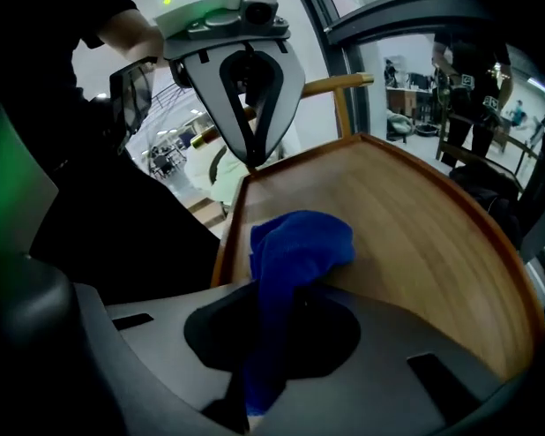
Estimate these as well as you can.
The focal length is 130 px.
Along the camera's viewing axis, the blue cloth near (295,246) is 0.10 m out.
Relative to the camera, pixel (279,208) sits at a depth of 0.19 m.
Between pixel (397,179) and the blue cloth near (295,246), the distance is 0.17 m.
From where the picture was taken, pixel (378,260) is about 0.09 m away.
